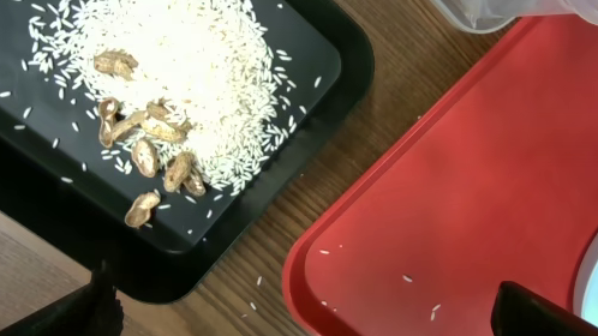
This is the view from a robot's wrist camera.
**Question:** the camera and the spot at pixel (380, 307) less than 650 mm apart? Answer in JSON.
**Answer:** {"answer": true}

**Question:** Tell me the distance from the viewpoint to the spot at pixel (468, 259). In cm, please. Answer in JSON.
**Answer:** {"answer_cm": 26.0}

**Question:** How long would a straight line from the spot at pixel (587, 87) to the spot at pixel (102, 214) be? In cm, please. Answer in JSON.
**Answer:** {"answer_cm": 30.6}

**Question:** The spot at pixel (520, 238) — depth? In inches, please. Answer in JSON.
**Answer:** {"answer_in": 10.1}

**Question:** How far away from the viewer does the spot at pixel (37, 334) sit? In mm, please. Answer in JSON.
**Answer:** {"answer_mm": 69}

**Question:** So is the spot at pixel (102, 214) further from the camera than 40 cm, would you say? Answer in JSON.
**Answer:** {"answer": false}

